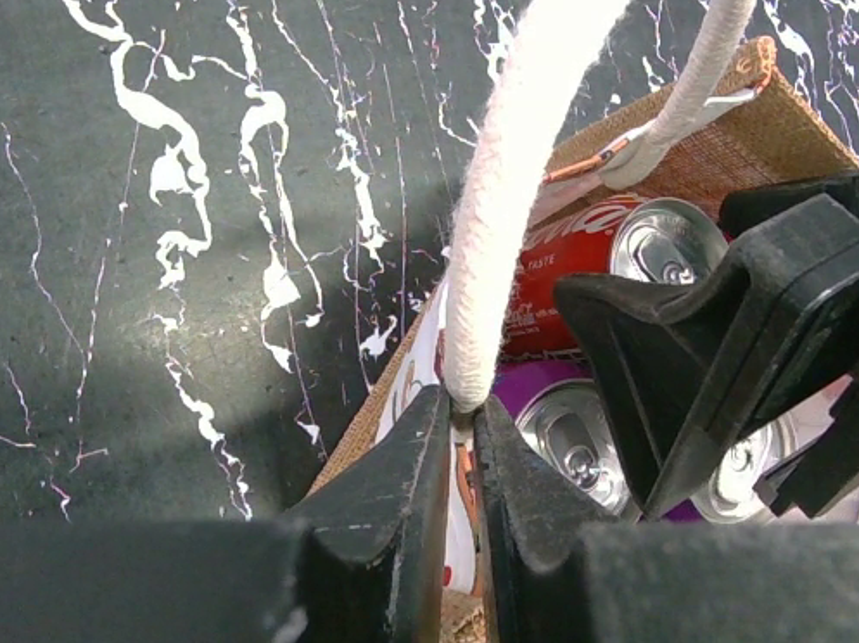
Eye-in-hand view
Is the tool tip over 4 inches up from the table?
Yes.
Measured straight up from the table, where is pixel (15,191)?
0.0 inches.
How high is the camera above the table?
11.4 inches.
